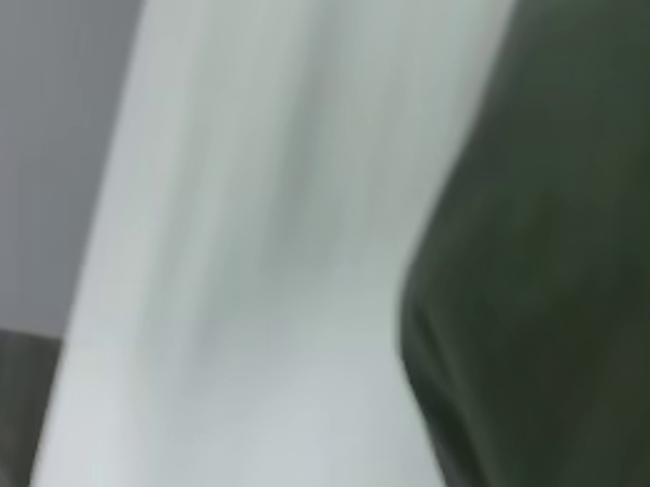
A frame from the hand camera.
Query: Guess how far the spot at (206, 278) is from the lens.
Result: 65.3 cm.
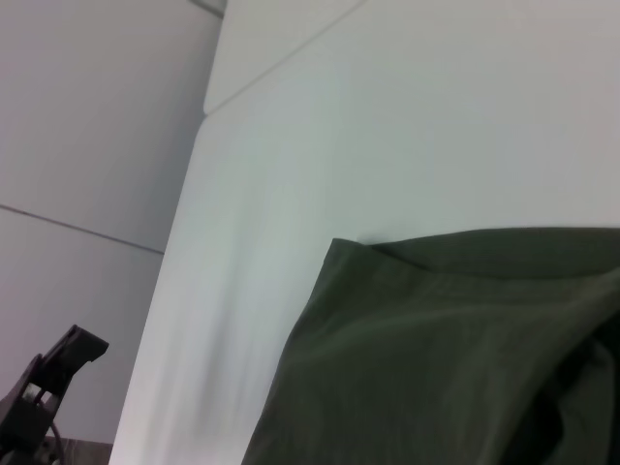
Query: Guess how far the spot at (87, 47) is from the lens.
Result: 87.3 cm.
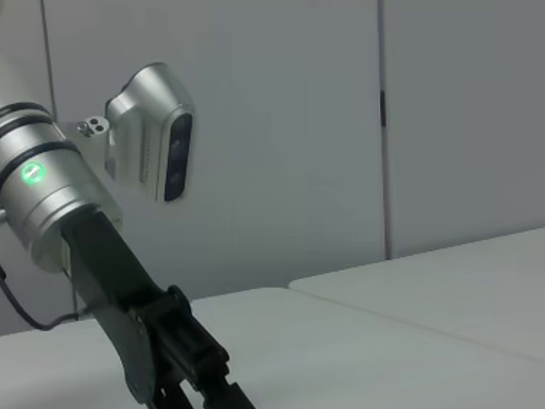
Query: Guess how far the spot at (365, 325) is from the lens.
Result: 81.7 cm.
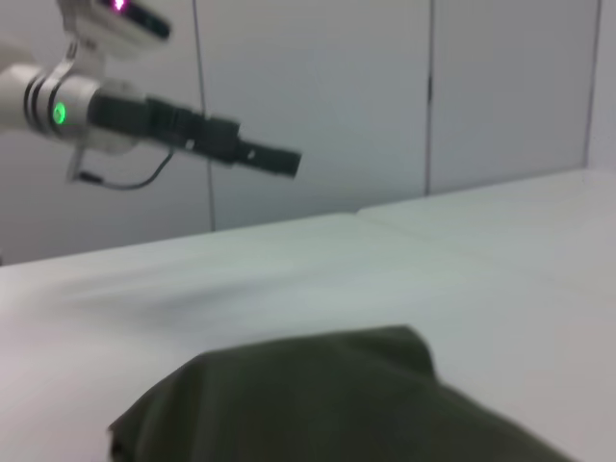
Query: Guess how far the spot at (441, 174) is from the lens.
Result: 109.3 cm.
